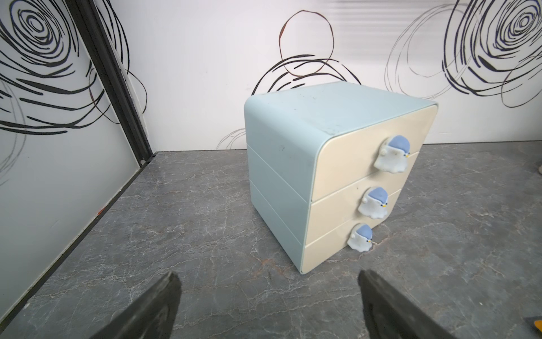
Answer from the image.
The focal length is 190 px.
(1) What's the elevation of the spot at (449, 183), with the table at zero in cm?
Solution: Roughly 0.0 centimetres
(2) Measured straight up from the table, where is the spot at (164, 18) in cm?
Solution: Roughly 25.3 centimetres
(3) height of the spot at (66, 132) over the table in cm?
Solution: Roughly 10.0 centimetres
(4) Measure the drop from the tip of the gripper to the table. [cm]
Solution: Roughly 12.9 centimetres
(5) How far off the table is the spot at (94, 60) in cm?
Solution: Roughly 19.0 centimetres
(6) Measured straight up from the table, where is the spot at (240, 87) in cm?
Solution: Roughly 12.6 centimetres
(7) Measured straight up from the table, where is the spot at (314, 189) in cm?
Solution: Roughly 12.6 centimetres
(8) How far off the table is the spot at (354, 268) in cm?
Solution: Roughly 0.0 centimetres
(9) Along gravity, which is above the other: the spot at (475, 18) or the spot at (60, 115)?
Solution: The spot at (475, 18)
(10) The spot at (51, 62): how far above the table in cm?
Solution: Roughly 19.4 centimetres
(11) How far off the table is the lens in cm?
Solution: Roughly 22.4 centimetres
